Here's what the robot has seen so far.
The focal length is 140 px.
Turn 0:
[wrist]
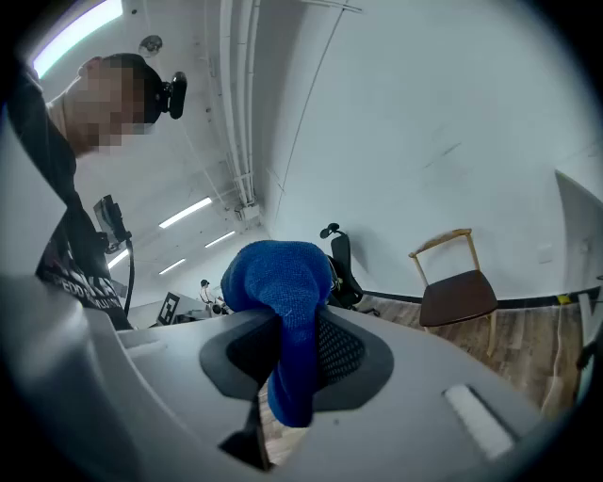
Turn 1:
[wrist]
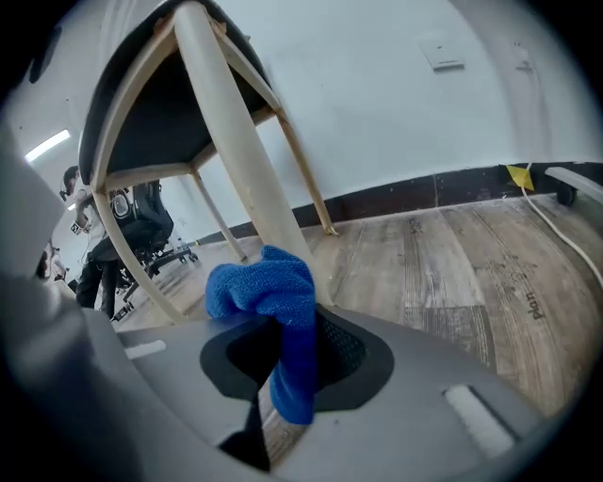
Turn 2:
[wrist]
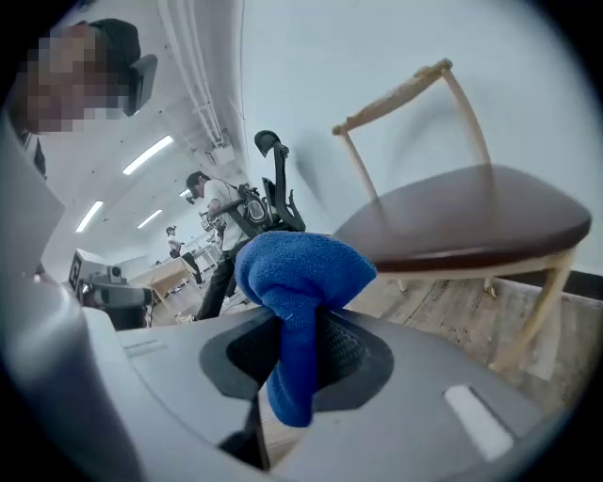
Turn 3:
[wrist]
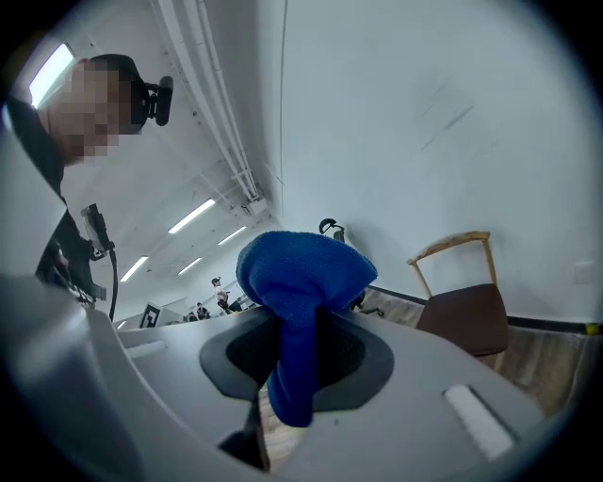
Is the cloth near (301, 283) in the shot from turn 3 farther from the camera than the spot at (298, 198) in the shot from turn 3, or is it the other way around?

the spot at (298, 198) in the shot from turn 3

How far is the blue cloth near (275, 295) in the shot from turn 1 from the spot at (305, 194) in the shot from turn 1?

about 0.43 meters

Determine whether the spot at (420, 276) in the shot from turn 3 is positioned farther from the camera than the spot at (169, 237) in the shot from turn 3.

no

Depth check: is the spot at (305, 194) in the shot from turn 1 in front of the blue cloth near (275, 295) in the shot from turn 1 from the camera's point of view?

no

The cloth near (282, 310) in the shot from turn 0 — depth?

about 0.09 meters

